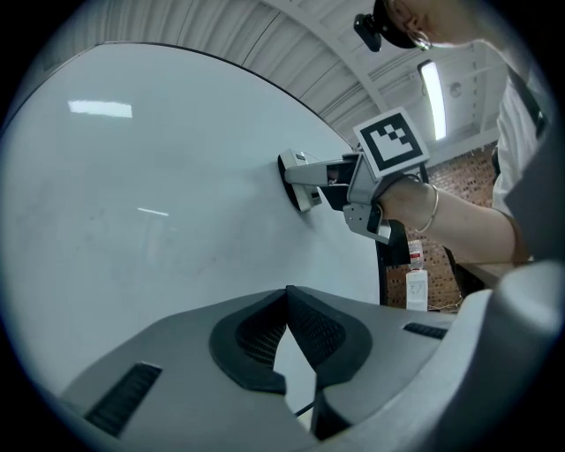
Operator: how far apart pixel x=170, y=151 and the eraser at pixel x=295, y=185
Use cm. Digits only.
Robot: 17.6
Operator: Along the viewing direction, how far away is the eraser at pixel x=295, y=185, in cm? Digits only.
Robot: 20.7
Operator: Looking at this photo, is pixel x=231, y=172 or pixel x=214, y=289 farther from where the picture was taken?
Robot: pixel x=231, y=172
